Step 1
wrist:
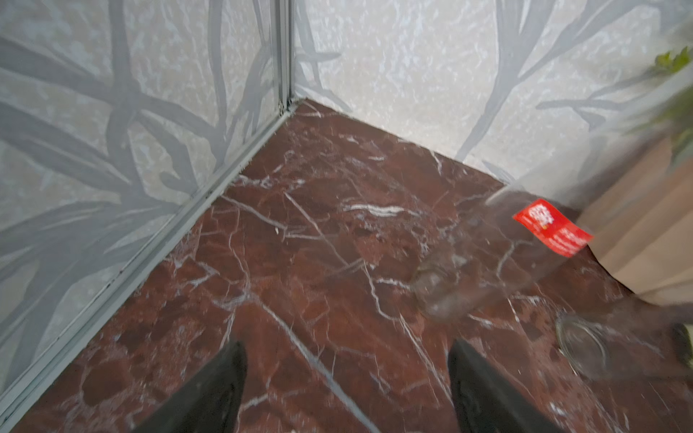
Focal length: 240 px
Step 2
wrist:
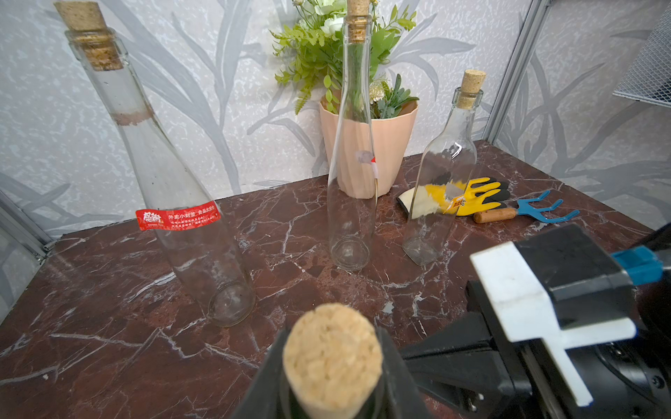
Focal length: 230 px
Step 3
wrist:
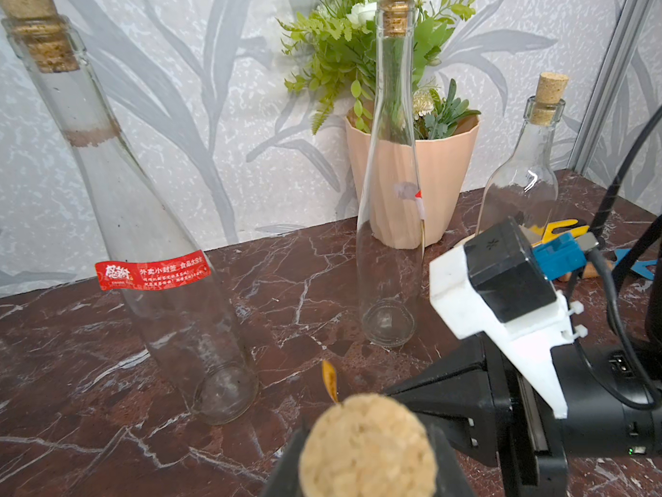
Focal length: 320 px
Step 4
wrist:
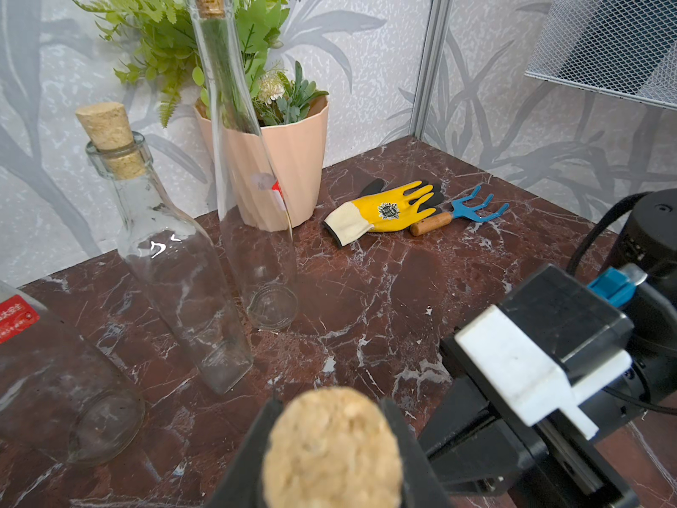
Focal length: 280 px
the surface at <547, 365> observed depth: 96 millimetres
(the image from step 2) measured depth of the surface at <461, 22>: 569 millimetres
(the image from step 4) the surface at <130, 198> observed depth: 173 millimetres
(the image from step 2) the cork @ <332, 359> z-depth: 65 millimetres
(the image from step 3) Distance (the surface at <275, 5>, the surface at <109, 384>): 494 millimetres
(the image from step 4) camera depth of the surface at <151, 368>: 334 millimetres
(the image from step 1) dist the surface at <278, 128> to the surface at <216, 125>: 100 millimetres
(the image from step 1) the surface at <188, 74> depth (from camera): 307 millimetres
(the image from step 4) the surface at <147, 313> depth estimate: 385 millimetres
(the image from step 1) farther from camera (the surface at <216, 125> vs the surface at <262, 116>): the surface at <262, 116>
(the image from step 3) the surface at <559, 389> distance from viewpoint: 144 millimetres
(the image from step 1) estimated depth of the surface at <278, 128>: 440 millimetres
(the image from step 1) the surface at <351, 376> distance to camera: 256 millimetres
